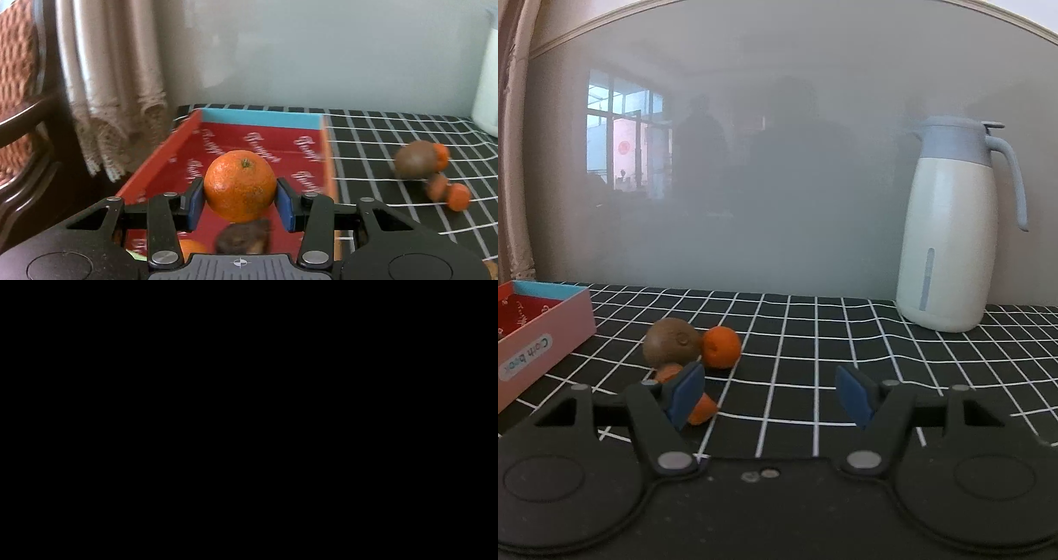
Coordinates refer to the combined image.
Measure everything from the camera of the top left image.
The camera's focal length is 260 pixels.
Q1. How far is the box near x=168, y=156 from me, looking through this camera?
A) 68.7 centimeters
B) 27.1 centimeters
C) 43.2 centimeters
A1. B

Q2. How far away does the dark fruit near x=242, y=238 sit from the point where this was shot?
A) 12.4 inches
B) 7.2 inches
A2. B

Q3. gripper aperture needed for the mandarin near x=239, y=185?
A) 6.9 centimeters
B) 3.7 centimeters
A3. B

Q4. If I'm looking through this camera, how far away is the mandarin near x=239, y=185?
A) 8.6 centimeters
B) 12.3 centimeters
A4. B

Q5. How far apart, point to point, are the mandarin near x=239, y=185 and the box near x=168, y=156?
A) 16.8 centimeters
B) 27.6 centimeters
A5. A

